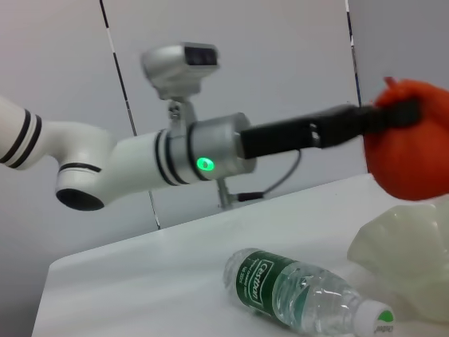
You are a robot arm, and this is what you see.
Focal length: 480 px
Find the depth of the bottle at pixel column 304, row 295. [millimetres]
425

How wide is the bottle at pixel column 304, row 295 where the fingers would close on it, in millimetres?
61

